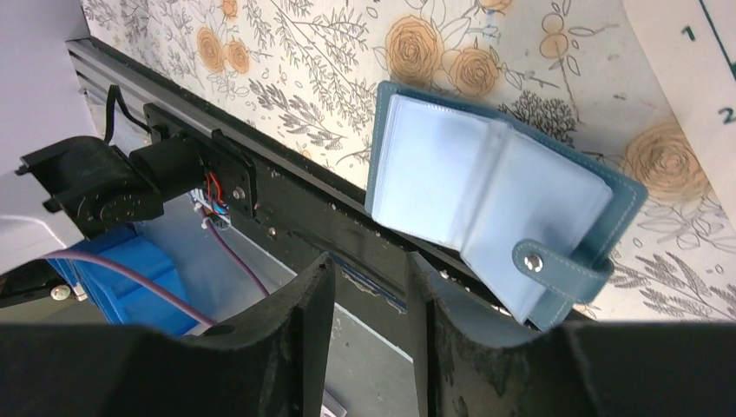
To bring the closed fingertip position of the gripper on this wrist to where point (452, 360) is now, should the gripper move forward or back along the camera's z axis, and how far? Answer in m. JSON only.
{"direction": "back", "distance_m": 0.082}

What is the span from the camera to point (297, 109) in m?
0.308

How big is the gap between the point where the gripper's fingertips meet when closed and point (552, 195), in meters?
0.106

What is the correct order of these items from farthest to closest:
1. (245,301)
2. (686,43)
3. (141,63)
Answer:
(245,301)
(141,63)
(686,43)

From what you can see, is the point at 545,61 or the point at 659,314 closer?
the point at 545,61

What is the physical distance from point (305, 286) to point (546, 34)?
0.166 meters

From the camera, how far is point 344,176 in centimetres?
31.1

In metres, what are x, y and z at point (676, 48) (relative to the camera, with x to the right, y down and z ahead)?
(0.126, -0.068, 0.153)

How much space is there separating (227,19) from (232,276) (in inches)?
14.25

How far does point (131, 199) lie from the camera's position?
0.351 metres

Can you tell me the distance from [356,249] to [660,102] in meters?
0.244

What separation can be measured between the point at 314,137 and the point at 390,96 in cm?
10.2

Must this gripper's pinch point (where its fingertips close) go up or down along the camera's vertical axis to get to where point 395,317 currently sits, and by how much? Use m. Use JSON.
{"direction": "down", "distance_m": 0.080}

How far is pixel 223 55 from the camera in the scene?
335mm

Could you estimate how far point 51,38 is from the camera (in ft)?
1.707

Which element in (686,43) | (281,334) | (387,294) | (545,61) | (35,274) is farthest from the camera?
(35,274)

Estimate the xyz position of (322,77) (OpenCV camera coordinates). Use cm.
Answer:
(-3.6, -10.0, 27.7)

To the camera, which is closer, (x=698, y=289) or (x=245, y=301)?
(x=698, y=289)

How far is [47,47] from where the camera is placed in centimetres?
52.2

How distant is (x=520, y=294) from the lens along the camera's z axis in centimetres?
21.8

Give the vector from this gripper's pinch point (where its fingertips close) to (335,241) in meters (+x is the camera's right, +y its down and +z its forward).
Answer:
(-0.034, 0.009, 0.209)

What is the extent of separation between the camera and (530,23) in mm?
182

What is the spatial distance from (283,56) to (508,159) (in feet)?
0.626

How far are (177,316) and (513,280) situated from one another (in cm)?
67.1

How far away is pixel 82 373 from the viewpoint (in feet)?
0.103

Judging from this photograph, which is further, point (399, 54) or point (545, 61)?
point (399, 54)

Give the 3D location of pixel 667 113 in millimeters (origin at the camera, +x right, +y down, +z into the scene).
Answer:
(132, -44, 166)
